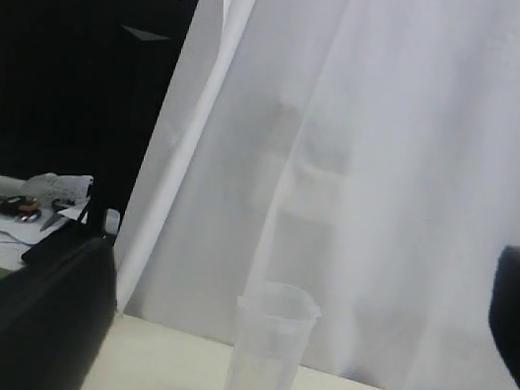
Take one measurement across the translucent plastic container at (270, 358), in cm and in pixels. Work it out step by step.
Physical size ~ 6.9 cm
Opposite edges: (233, 351), (299, 362)
Apparent size = sqrt((299 - 233)**2 + (362 - 351)**2) = 67 px
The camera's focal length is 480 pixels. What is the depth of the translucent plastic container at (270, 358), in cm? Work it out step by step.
Depth = focal length * physical size / apparent size = 480 * 6.9 / 67 = 49.4 cm
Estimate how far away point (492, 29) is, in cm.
60.9
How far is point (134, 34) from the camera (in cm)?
71.4
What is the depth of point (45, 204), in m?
0.992
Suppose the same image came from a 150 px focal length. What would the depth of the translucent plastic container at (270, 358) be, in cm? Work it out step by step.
Depth = focal length * physical size / apparent size = 150 * 6.9 / 67 = 15.4 cm
